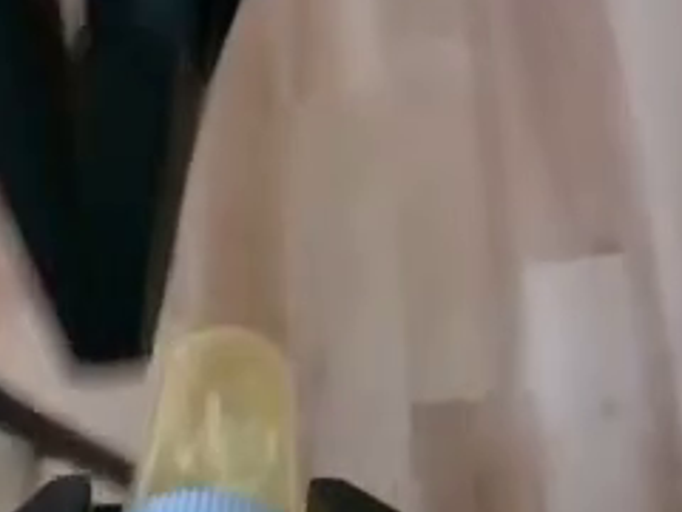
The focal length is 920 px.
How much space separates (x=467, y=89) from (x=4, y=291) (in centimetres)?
21.5

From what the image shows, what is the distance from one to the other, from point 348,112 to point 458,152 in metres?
0.050

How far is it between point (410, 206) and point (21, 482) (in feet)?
0.701

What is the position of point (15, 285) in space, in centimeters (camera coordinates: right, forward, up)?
(-14.6, 39.9, -1.2)

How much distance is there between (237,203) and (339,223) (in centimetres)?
4.5

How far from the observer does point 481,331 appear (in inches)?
14.13

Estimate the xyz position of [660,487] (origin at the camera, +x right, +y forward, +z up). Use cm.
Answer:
(10.4, 32.9, -7.8)

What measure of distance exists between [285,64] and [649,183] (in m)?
0.154

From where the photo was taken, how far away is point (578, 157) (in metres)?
0.379

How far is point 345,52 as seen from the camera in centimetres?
41.6

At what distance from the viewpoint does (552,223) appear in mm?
371

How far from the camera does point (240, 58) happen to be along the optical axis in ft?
1.393

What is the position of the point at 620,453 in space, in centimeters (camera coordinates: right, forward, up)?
(9.3, 33.5, -6.8)

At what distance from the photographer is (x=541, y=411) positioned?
345 mm

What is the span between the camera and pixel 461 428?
1.136 ft

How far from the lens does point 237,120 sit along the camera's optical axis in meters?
0.412

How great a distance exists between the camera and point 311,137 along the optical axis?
1.320ft

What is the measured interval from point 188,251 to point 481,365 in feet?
0.419
